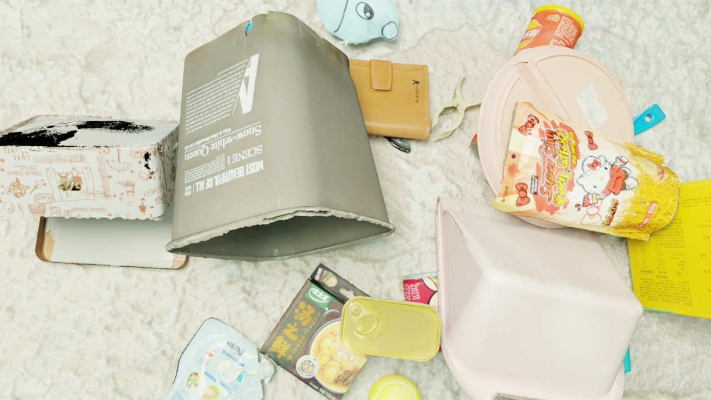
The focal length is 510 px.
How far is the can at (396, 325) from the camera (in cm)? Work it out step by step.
Opposite edges: (340, 322), (440, 334)
Physical size across the view ≈ 11.0 cm
Size in pixels = √((440 - 340)² + (334 - 322)²) = 101 px
Distance from the camera = focal length · physical size / size in pixels = 510 · 11.0 / 101 = 55.5 cm
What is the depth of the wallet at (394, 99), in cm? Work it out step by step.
Opposite edges: (350, 75), (428, 75)
Physical size across the view ≈ 10.1 cm
Size in pixels = 428 - 350 = 78 px
Distance from the camera = focal length · physical size / size in pixels = 510 · 10.1 / 78 = 66.0 cm
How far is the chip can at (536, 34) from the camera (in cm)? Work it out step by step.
Opposite edges: (555, 4), (479, 157)
Physical size across the view ≈ 22.6 cm
Size in pixels = √((555 - 479)² + (157 - 4)²) = 171 px
Distance from the camera = focal length · physical size / size in pixels = 510 · 22.6 / 171 = 67.4 cm
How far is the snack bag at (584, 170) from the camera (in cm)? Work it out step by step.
Opposite edges: (505, 157), (678, 199)
Physical size across the view ≈ 20.8 cm
Size in pixels = √((678 - 505)² + (199 - 157)²) = 178 px
Distance from the camera = focal length · physical size / size in pixels = 510 · 20.8 / 178 = 59.6 cm
